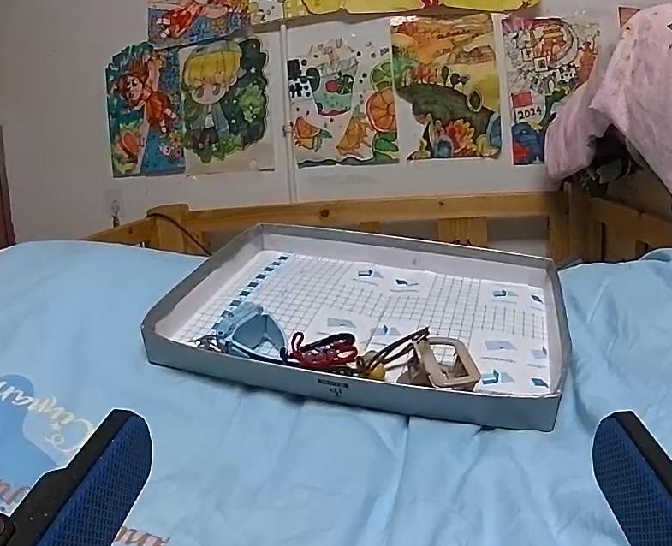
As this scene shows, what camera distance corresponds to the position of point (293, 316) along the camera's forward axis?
0.50m

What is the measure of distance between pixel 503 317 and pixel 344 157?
88.2 centimetres

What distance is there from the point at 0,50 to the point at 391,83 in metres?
1.32

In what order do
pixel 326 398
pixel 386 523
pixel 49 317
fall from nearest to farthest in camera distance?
pixel 386 523, pixel 326 398, pixel 49 317

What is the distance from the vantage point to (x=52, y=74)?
1380mm

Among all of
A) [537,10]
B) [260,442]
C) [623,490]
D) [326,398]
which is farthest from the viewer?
[537,10]

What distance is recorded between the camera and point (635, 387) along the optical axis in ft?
1.08

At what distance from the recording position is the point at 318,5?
3.952ft

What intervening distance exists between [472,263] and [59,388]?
433mm

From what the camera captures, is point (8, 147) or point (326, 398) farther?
point (8, 147)

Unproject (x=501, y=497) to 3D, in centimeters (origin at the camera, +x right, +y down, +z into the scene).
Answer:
(8.8, 12.2, 25.6)

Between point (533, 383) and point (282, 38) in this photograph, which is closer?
point (533, 383)

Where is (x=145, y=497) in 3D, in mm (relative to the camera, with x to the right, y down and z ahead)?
(-122, 141, 295)

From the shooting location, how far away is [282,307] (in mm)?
511

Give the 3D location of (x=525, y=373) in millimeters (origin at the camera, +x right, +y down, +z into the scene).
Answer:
(154, 83, 406)

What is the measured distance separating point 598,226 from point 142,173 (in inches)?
47.23

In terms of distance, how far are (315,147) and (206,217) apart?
0.34 meters

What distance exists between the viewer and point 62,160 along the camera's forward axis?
4.730ft

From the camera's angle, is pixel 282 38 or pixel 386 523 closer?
pixel 386 523

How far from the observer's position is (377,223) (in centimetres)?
127.6

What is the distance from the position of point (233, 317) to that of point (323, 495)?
18.2 centimetres

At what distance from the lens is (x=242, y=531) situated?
0.27 m

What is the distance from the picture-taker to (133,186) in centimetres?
141.5
